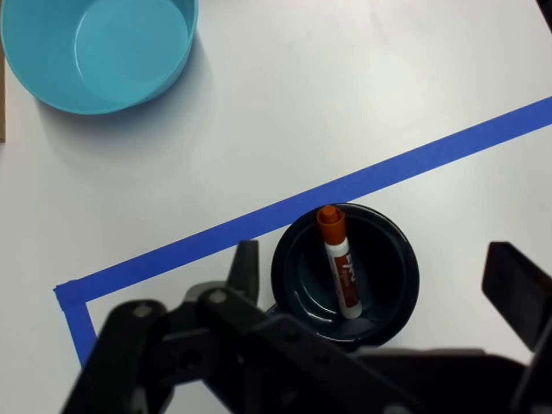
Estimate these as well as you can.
From the viewpoint of this photo, the point at (103,273) is 42 cm away.
The camera is separated from the point at (463,229) by 37 cm.
The point at (152,104) is at a depth of 42 cm.
